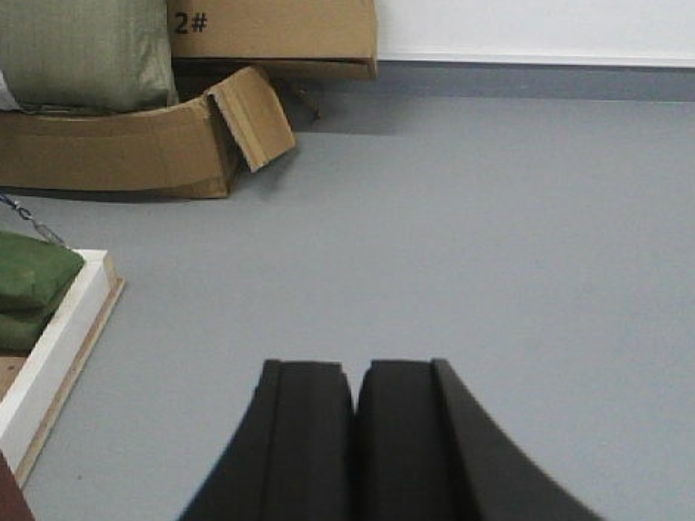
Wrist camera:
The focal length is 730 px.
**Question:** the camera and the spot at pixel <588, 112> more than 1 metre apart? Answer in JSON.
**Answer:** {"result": true}

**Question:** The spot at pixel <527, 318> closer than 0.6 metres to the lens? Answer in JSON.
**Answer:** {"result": false}

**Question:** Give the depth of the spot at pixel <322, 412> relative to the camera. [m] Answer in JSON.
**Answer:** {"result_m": 0.115}

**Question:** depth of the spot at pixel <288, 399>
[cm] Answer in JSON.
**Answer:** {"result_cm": 11.8}

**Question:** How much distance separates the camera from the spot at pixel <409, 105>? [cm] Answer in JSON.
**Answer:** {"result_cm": 208.0}

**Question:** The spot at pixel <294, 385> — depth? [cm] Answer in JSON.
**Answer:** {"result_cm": 12.3}

